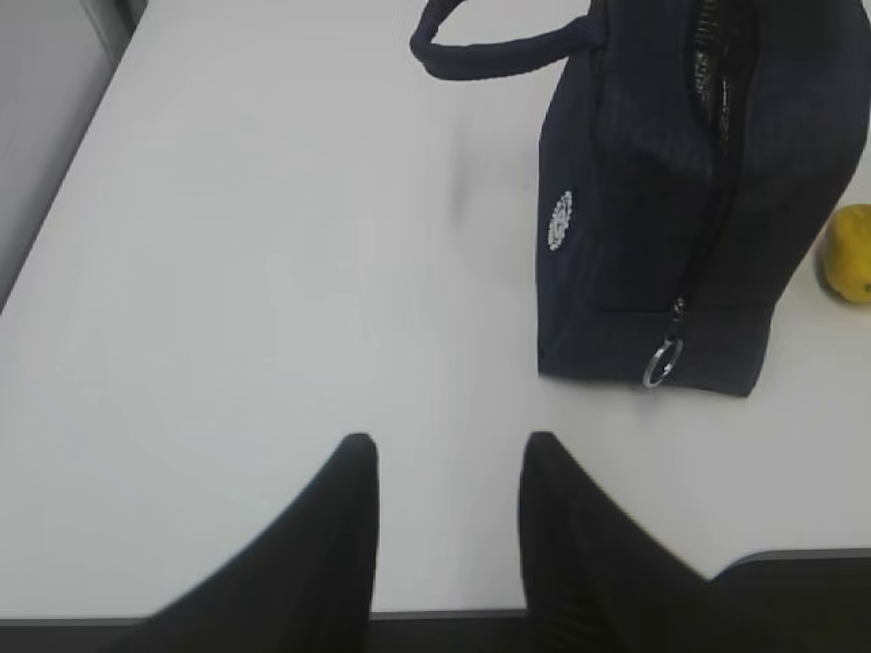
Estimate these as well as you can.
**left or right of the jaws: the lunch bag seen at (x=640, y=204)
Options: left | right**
right

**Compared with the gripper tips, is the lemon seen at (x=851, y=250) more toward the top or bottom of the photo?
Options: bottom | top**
top

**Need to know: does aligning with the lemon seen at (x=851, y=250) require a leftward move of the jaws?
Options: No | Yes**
No

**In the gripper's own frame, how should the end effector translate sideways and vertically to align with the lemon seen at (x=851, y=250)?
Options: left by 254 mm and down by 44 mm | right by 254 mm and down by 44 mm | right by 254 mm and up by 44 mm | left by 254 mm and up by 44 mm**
right by 254 mm and down by 44 mm

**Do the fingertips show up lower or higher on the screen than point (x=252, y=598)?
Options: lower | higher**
higher

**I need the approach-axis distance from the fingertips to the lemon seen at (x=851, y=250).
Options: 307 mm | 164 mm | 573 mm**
307 mm

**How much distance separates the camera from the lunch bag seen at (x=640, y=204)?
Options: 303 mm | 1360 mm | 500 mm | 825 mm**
303 mm

